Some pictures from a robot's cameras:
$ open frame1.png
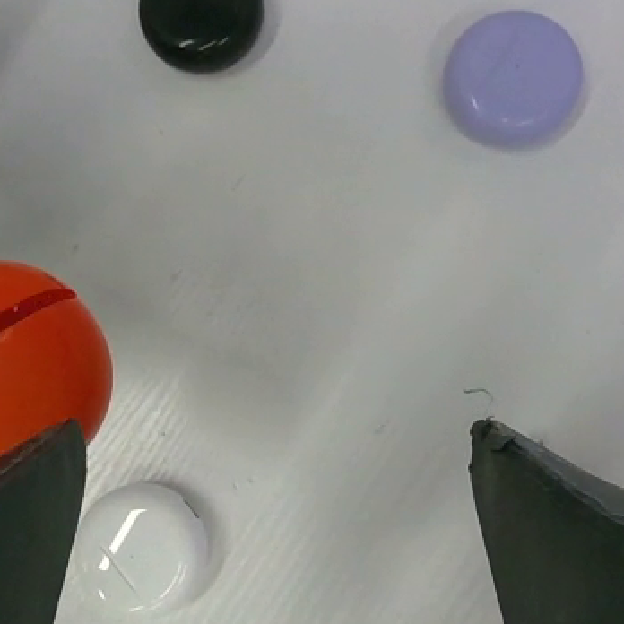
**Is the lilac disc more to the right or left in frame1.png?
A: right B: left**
A

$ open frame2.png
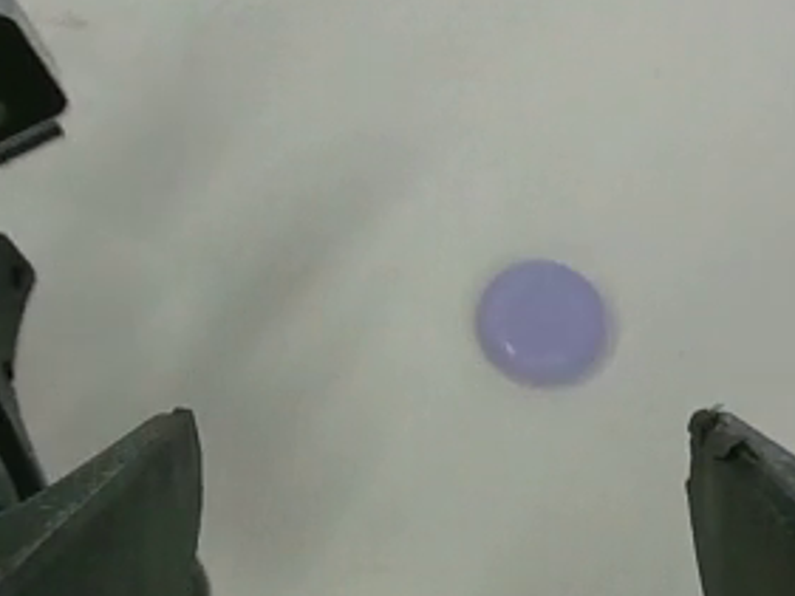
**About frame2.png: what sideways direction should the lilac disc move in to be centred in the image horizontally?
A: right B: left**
B

